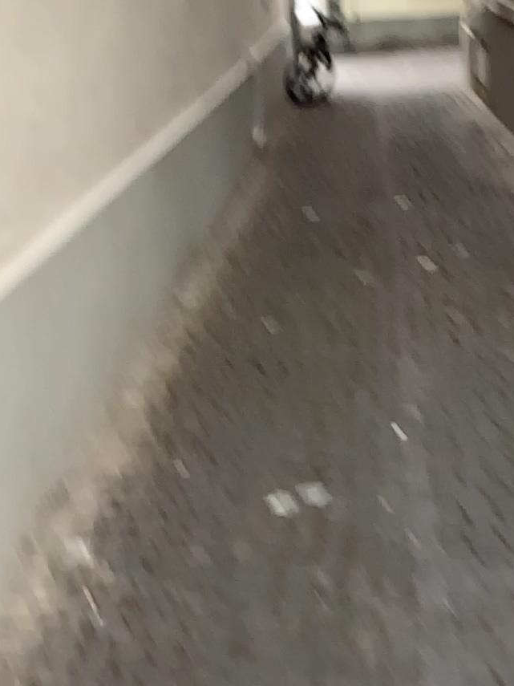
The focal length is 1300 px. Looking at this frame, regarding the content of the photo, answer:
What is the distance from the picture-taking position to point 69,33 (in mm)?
4164

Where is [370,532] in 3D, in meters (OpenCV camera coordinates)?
(0.30, 0.50, 3.49)

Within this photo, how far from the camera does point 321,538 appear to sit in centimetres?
347

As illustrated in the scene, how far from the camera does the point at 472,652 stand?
112 inches

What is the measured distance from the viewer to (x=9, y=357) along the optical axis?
336cm

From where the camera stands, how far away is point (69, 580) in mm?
3290

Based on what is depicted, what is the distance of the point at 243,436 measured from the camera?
167 inches

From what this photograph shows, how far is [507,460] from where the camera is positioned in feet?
12.7

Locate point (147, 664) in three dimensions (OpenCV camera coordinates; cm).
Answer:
(-23, 69, 290)

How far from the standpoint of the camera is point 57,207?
12.9 feet

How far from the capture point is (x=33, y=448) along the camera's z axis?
140 inches
